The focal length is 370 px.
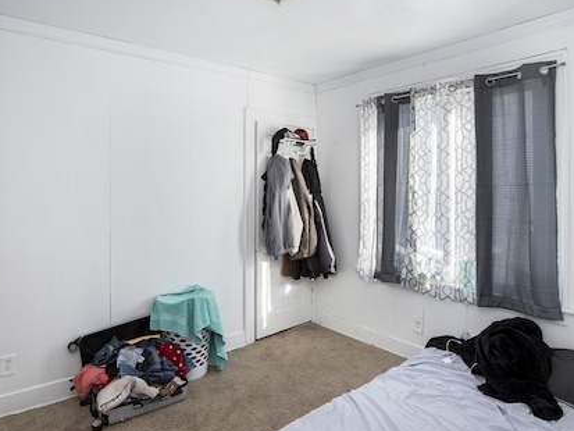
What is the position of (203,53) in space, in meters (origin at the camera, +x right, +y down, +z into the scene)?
(-0.66, -1.28, 2.84)

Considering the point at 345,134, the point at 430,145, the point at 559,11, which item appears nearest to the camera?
the point at 559,11

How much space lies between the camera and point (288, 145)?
11.8ft

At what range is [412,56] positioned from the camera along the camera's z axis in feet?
9.87

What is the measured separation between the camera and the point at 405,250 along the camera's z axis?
3.10m

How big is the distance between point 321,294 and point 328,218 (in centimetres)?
78

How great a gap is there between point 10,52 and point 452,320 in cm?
349

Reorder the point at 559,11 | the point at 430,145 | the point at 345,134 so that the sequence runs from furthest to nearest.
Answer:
1. the point at 345,134
2. the point at 430,145
3. the point at 559,11

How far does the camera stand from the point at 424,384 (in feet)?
7.10

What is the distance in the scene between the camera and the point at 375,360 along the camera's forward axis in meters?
3.13

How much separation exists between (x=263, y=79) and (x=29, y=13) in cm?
186

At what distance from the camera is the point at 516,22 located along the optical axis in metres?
2.42

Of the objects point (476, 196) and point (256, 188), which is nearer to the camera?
point (476, 196)

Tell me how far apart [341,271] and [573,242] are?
1.84 meters

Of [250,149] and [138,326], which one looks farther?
[250,149]

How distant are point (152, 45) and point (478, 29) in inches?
90.3

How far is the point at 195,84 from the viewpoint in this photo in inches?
117

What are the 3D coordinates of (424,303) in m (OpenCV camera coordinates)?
(1.07, 0.68, 3.06)

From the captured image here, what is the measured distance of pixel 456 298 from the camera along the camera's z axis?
9.28 feet

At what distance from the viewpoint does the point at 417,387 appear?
2.12 metres

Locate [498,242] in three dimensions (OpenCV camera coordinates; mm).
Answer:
(1404, 170, 2610)

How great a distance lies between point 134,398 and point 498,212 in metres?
2.61

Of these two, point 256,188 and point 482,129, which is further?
point 256,188
